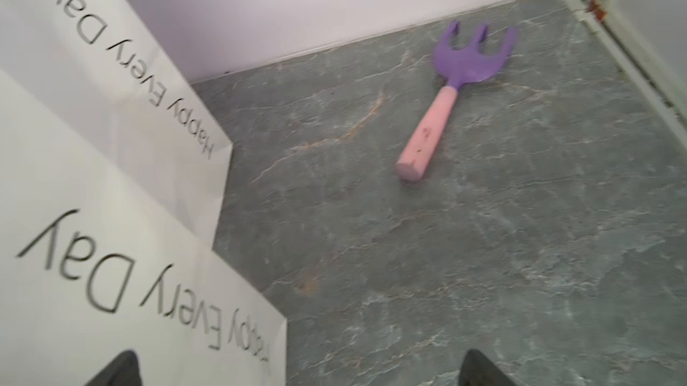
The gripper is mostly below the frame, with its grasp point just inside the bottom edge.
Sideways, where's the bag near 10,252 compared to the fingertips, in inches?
left: 3.6
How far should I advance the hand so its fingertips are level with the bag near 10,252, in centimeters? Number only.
2.7
